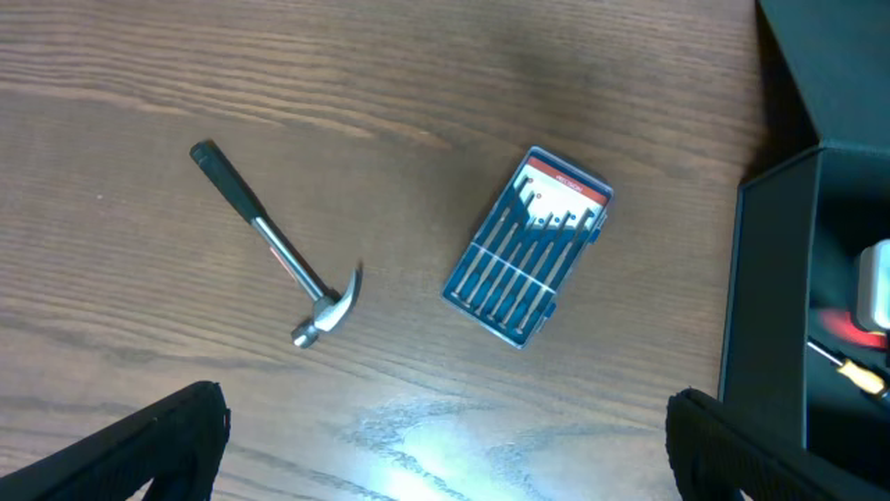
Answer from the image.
I'm aiming for the screwdriver seen at (867, 380): left or right from here? right
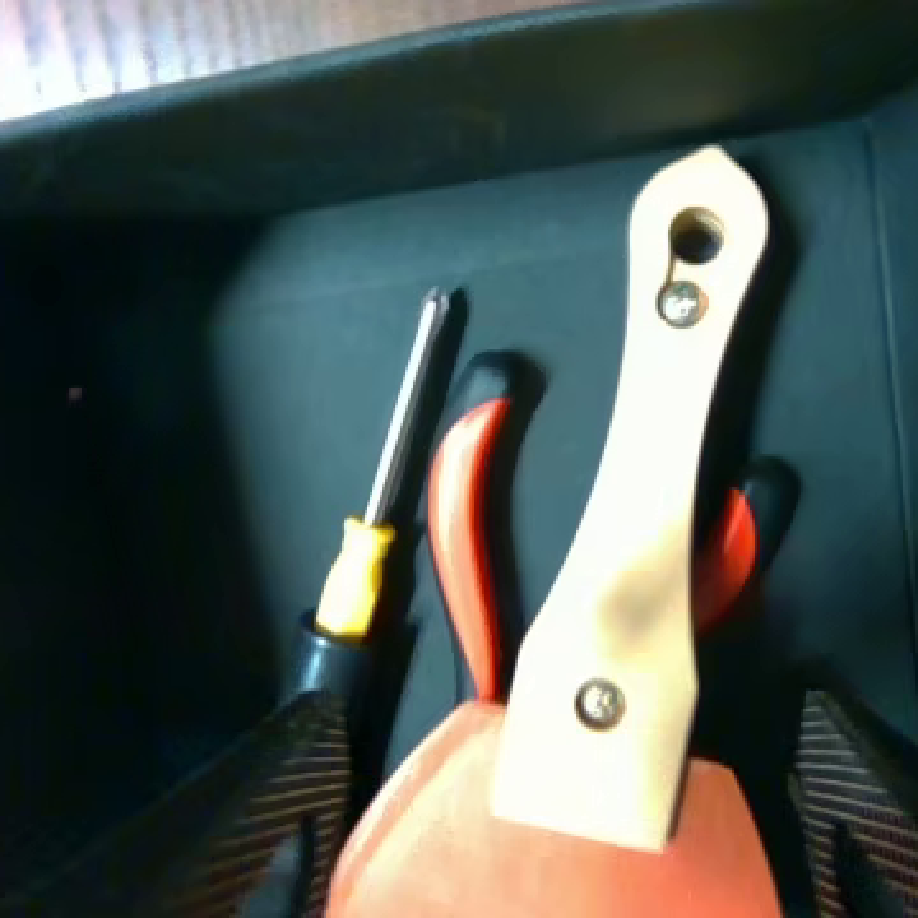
I'm aiming for the screwdriver seen at (353, 587): left or right from here? left
